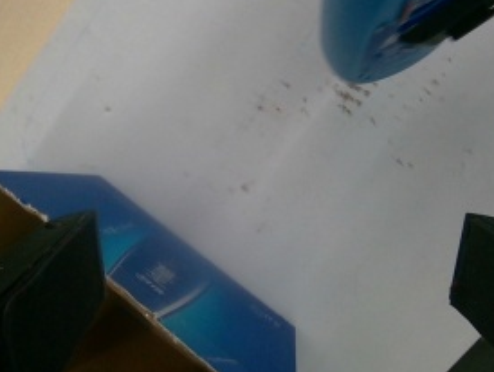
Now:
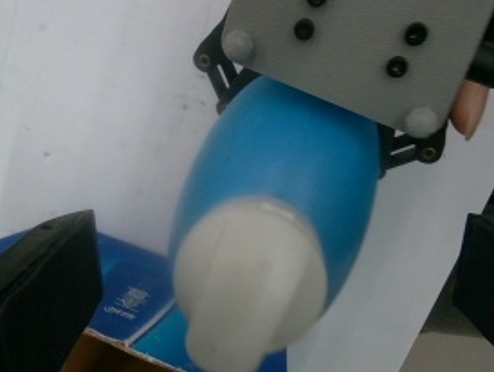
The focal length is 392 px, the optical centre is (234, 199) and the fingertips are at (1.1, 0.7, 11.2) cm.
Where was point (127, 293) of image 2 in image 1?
[156, 268]
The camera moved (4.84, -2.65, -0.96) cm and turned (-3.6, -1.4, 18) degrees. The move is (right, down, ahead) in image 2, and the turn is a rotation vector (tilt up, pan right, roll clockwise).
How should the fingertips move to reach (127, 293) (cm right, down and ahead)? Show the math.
Match in image 1: (156, 268)
Lens distortion: small
Without the rotation = (156, 268) rotated by (3.6, 1.4, -18) degrees = (187, 262)
Disparity in x = 187 - 127 = 60 px
Pixels from centre = 187 - 234 = -47 px
Depth = (focal length × move right - pixels from centre × move ahead) / disparity = (392 × 4.84 - (-47) × (-0.96)) / 60 = (1897.28 - 45.12) / 60 = 1852.16 / 60 = 30.9 cm
Right of the camera = (x - centre x) × depth / focal length = (127 - 234) × 30.9 / 392 = -8.4 cm
Down from the camera = (y - centre y) × depth / focal length = (293 - 199) × 30.9 / 392 = 7.4 cm
From the fingertips = (right, down, depth) - fingertips = (-8.4, 7.4, 30.9) - (1.1, 0.7, 11.2) = (-9.5, 6.7, 19.7) cm
If I closed now, would that point be between the fingertips? no
